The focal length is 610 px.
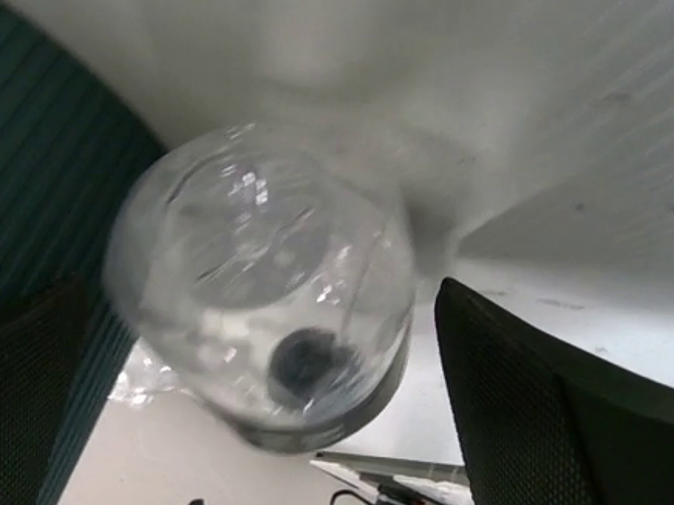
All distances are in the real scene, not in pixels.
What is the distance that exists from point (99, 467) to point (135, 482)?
63 mm

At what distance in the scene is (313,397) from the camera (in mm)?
128

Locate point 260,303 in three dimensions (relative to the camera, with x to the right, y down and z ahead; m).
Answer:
(-0.016, 0.010, 0.121)

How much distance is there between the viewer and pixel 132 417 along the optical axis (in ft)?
3.298

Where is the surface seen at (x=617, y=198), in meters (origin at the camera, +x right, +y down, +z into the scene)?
(0.048, -0.010, 0.108)

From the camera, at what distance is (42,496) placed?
0.493ft

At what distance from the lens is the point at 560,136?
0.099m

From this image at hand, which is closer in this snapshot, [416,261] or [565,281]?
[565,281]

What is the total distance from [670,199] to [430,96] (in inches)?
1.68

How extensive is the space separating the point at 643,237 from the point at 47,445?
4.84 inches

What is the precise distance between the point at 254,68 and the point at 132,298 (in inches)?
2.21

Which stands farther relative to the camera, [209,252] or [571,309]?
[571,309]

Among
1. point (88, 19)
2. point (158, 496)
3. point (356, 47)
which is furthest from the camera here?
point (158, 496)

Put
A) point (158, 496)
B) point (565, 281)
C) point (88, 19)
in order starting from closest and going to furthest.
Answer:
point (88, 19) < point (565, 281) < point (158, 496)

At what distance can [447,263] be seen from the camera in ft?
0.518

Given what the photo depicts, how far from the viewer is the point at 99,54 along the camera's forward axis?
13.2 cm

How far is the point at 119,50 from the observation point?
0.127m

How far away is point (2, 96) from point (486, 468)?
13.1cm

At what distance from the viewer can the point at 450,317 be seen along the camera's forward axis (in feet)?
0.454

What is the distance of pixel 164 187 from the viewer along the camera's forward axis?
0.124 m

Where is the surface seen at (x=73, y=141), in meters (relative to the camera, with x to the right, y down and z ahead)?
(-0.066, -0.028, 0.146)

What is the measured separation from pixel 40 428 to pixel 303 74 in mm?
86

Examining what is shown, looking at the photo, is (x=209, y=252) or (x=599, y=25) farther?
(x=209, y=252)
